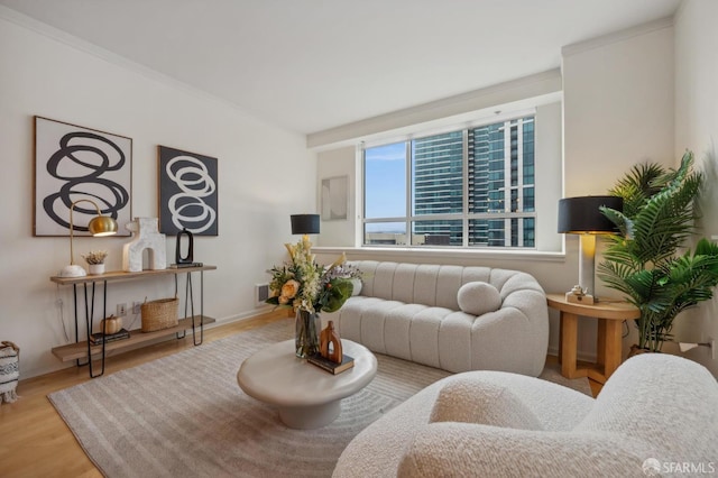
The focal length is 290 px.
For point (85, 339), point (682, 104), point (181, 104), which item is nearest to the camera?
point (682, 104)

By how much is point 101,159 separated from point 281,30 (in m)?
1.98

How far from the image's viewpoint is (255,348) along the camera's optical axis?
115 inches

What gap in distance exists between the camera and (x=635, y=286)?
6.46ft

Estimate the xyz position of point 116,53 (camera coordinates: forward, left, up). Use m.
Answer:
(2.70, 2.24, 1.71)

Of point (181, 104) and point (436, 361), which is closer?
point (436, 361)

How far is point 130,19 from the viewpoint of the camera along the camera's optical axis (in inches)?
89.7

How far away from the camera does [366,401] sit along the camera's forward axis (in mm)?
1983

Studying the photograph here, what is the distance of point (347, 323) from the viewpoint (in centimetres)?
290

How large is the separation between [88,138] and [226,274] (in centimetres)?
190

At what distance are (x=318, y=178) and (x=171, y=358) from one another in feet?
11.3

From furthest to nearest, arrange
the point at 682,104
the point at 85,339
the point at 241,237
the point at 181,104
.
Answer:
the point at 241,237
the point at 181,104
the point at 85,339
the point at 682,104

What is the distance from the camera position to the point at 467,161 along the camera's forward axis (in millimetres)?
3896

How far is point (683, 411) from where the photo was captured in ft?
1.90

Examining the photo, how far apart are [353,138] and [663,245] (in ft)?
11.8

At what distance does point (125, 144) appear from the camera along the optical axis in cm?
281

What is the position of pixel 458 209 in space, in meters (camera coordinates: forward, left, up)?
(3.97, -1.35, 0.40)

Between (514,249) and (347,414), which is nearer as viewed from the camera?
(347,414)

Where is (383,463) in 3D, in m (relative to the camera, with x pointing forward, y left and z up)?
(0.84, -0.07, -0.65)

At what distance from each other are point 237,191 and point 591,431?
158 inches

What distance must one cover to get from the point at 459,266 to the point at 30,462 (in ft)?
11.1

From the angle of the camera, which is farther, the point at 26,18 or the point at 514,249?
the point at 514,249

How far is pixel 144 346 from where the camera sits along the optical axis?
2949 mm
